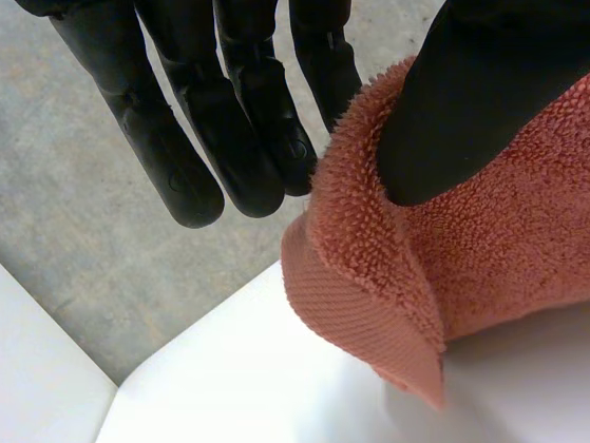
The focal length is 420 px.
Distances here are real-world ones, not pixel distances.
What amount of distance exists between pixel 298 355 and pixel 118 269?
0.353 meters

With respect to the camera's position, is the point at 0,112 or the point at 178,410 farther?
the point at 0,112

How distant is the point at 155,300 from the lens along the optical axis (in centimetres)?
61.3

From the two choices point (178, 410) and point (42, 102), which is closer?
point (178, 410)

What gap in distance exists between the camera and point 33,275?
57.6cm

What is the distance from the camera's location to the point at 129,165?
0.581m

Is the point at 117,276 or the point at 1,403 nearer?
the point at 1,403

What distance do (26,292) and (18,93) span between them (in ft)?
0.867

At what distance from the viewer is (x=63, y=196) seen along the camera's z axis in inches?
22.47

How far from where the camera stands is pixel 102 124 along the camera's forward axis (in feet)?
1.862

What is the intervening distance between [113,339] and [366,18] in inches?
23.85

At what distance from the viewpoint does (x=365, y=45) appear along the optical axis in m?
0.621

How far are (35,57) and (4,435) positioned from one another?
1.460ft

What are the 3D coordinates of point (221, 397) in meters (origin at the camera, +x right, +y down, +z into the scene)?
(-0.068, 0.162, 0.383)

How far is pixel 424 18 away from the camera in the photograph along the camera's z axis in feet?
2.074

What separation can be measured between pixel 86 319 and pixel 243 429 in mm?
384

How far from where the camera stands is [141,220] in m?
0.595

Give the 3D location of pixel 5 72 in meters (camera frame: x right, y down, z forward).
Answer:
(-0.372, -0.192, 0.537)

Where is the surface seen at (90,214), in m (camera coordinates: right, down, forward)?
(-0.284, -0.009, 0.580)

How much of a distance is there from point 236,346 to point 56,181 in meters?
0.341

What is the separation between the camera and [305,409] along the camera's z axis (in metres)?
0.291
